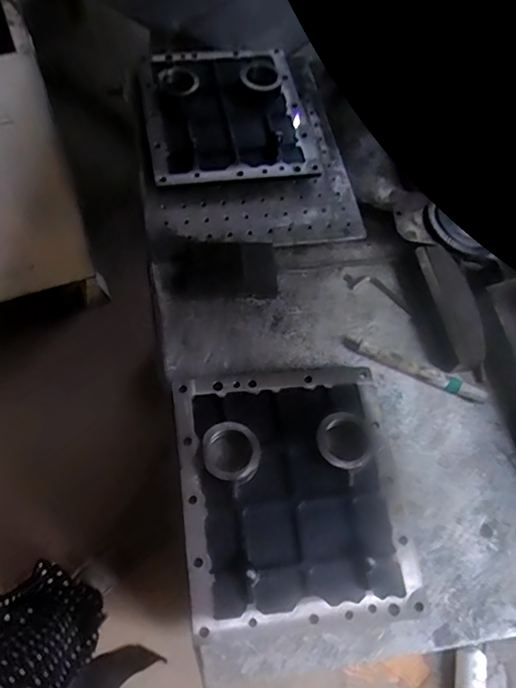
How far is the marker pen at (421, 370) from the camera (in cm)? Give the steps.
Edges: (340, 338), (488, 397)
Actual span across the line of sight ~ 17.2 cm
Span in the image = sqrt((488 - 340)**2 + (397 - 338)**2) = 159 px
Focal length ~ 510 px
Depth = focal length * actual span / span in the image = 510 * 17.2 / 159 = 55.2 cm
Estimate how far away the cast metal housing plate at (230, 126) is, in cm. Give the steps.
Edges: (146, 130), (312, 130)
Actual span across the line of sight ~ 22.5 cm
Span in the image = 312 - 146 = 166 px
Depth = focal length * actual span / span in the image = 510 * 22.5 / 166 = 69.1 cm
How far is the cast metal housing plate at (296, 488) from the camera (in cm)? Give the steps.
Edges: (285, 371), (310, 624)
Actual span across the line of sight ~ 24.4 cm
Span in the image = sqrt((310 - 285)**2 + (624 - 371)**2) = 254 px
Depth = focal length * actual span / span in the image = 510 * 24.4 / 254 = 49.0 cm
